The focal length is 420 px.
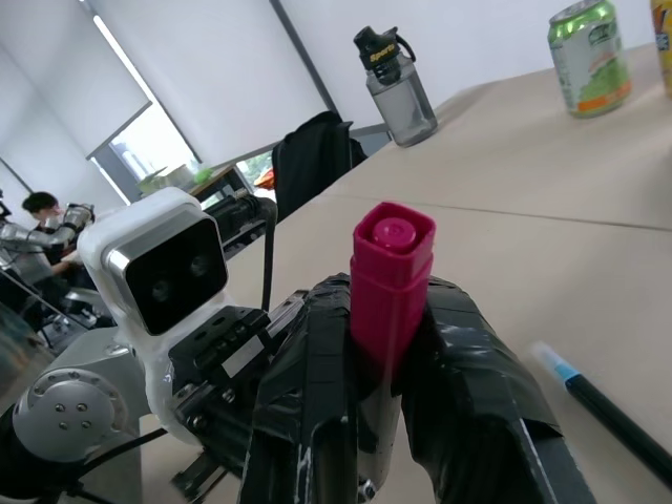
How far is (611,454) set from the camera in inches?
7.06

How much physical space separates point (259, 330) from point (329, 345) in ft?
0.381

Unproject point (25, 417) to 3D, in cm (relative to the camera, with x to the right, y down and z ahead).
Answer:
(-17.0, 9.3, 22.7)

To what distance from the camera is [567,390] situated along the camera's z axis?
0.697 ft

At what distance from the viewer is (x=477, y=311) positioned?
2.83 inches

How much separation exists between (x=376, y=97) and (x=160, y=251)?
0.590m

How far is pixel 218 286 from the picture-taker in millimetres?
189

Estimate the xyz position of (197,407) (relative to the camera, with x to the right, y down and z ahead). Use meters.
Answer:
(-0.051, 0.061, 0.159)

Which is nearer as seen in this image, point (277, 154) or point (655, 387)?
point (655, 387)

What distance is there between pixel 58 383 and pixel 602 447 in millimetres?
274

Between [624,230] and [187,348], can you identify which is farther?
[624,230]

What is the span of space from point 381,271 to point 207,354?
0.406 feet

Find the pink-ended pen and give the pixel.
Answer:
[390,275]

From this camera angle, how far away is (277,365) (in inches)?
2.55

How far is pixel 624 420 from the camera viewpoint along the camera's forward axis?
17.9 cm

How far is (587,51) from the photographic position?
15.81 inches

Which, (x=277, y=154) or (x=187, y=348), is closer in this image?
(x=187, y=348)

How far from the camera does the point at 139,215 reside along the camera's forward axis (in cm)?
16.2
